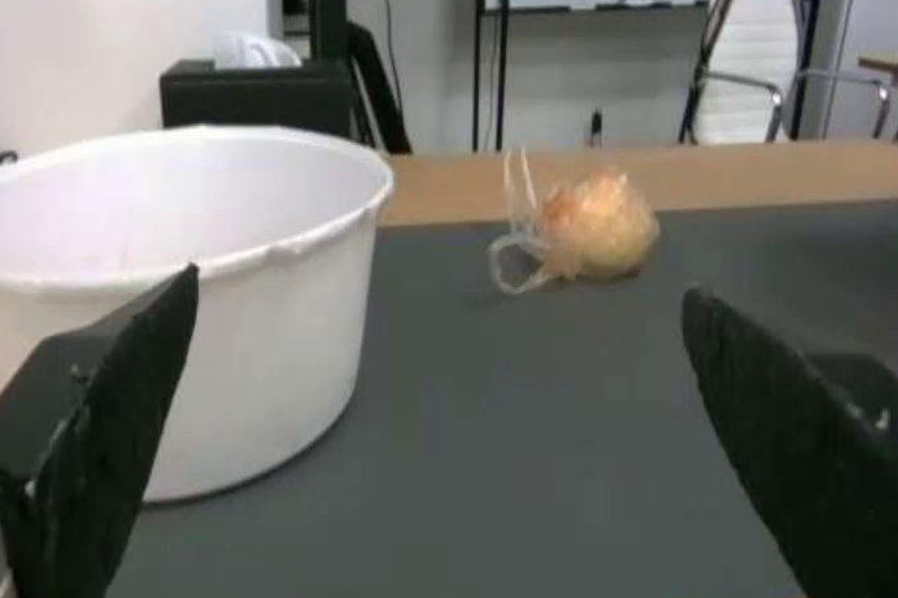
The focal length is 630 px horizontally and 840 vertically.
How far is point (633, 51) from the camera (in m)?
3.174
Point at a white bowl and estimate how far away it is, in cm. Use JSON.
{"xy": [53, 238], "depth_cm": 37.3}
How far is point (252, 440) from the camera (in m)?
0.281
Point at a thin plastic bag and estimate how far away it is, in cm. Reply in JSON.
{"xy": [594, 228], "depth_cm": 47.5}
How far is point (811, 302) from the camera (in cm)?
45.6
